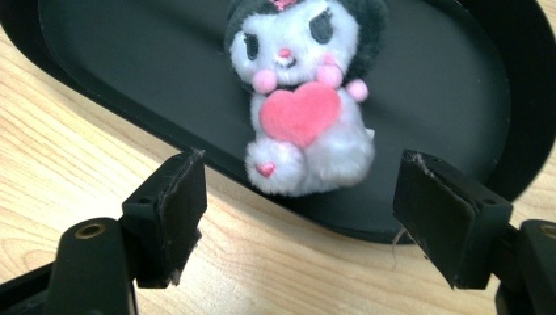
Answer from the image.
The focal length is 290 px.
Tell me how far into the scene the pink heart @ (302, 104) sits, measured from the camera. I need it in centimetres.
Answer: 11.1 centimetres.
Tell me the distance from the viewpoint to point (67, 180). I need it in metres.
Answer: 0.161 metres.
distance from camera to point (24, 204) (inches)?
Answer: 6.3 inches.
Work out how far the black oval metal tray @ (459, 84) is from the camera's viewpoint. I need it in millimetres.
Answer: 158 millimetres.
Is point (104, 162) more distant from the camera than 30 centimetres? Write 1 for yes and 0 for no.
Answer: 0
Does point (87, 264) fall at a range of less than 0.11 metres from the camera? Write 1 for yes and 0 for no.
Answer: 1
